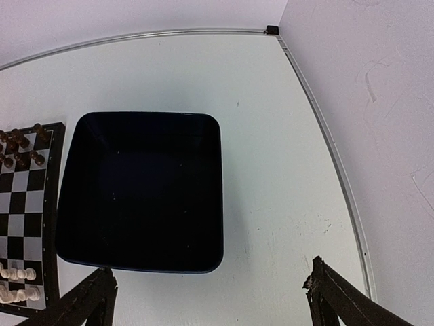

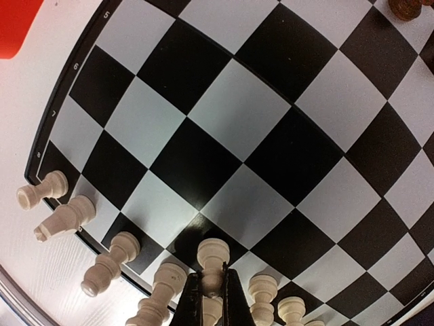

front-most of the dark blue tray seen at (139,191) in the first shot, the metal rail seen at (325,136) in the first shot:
the dark blue tray
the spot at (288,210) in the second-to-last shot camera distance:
303 mm
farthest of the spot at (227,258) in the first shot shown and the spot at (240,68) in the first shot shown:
the spot at (240,68) in the first shot shown
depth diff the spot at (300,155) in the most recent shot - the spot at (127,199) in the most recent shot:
-21 mm
